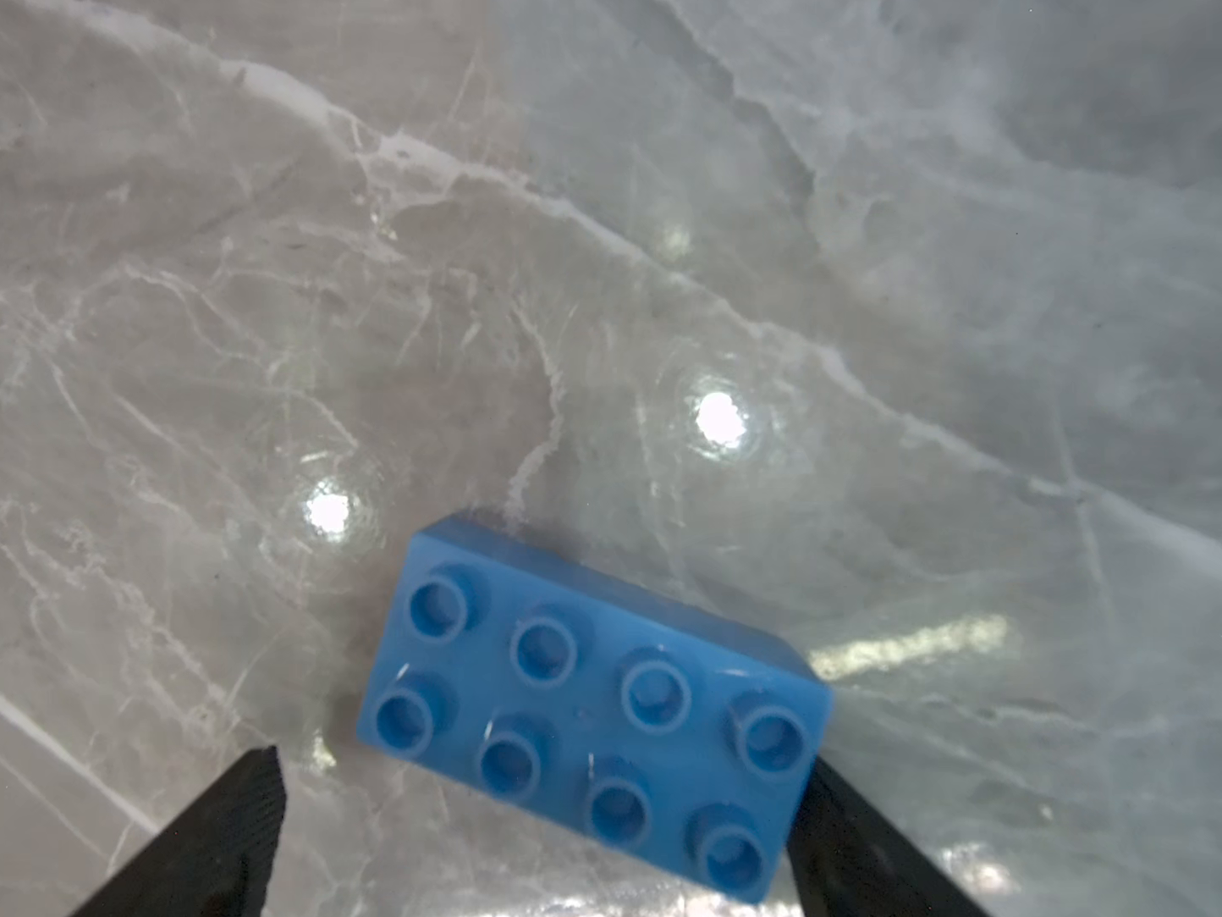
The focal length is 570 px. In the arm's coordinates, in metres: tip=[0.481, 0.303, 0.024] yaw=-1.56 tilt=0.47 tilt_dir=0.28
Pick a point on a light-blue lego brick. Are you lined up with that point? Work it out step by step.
Light-blue lego brick: at (595, 715)
Where the gripper would land: (532, 780)
Gap right in the picture: about 0.011 m
Gap up in the picture: about 0.016 m
Picture right, in the arm's axes = (cos(yaw), sin(yaw)) = (cos(-1.56), sin(-1.56)) = (0.011, -1.000)
Picture up, in the arm's axes = (-sin(yaw), cos(yaw)) = (1.000, 0.011)
Move = gap right * picture right + gap up * picture up = 0.011 * (0.011, -1.000) + 0.016 * (1.000, 0.011) = (0.016, -0.011) m
Target = tip + move = (0.481, 0.303) + (0.016, -0.011) = (0.497, 0.292) m
Length of the move = sqrt(0.016^2 + (-0.011)^2) = 0.019 m
Lined up (within 0.02 m)? 0.019 < 0.02, so yes
